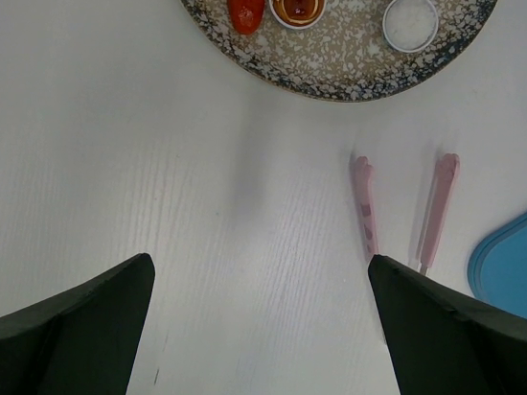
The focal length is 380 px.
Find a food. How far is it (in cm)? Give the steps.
Location: (246, 6)
Edge pixels: (229, 9), (263, 9)
Size in the image = 263 - 229 = 34 px
Actual size ≈ 2.4 cm
Distance from the camera = focal length × actual size / size in the image = 380 × 2.4 / 34 = 26.8 cm
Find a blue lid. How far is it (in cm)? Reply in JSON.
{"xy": [521, 267], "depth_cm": 34.0}
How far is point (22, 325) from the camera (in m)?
0.079
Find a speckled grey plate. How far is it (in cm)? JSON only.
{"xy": [340, 60], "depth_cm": 29.9}
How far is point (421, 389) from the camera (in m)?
0.104
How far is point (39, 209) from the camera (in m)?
0.301
